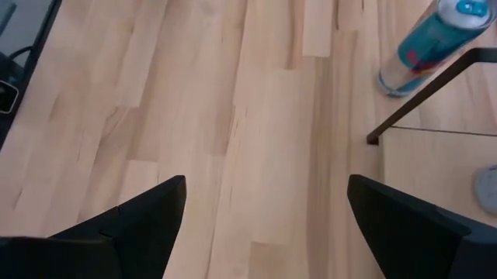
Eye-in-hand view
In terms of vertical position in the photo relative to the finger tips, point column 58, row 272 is further down.
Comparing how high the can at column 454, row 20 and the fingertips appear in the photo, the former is higher.
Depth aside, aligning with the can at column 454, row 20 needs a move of 18 cm to the right and 8 cm up.
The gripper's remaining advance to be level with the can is 15 cm.
